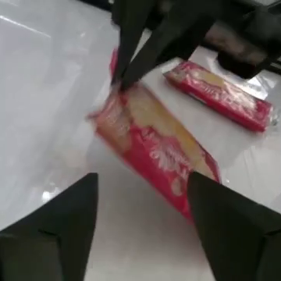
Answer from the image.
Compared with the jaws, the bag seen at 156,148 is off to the right.
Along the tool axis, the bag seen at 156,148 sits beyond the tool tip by 53 mm.
